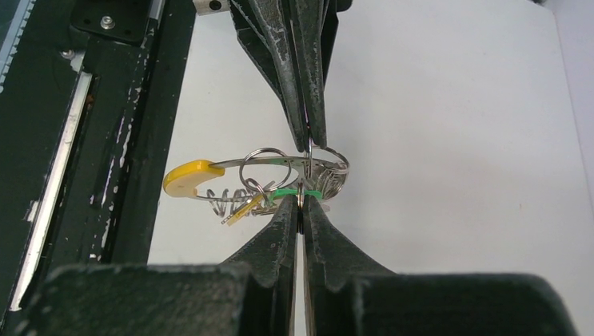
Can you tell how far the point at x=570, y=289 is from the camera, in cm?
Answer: 52.5 cm
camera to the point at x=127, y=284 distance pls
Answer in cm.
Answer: 3.3 cm
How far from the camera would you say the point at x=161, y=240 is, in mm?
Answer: 347 mm
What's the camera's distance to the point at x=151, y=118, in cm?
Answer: 37.8 cm
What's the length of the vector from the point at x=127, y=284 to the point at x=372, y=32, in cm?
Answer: 55.0 cm
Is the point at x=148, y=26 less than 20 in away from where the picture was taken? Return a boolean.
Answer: true
